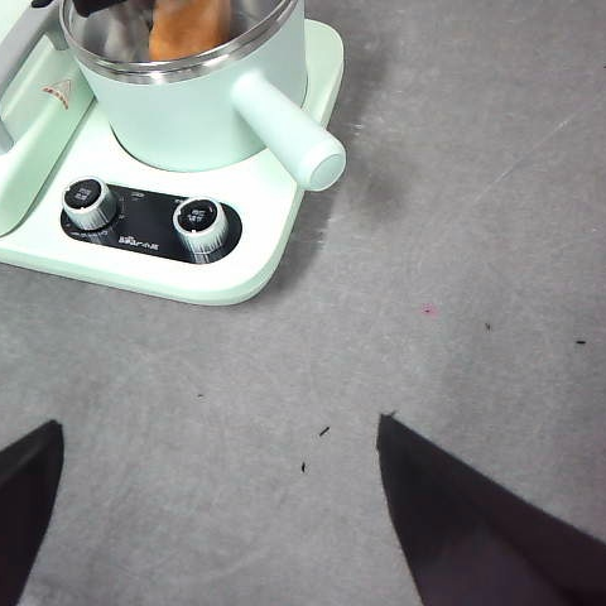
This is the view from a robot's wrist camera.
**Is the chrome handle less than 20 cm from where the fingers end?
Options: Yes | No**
No

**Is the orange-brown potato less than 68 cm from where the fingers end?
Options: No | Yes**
Yes

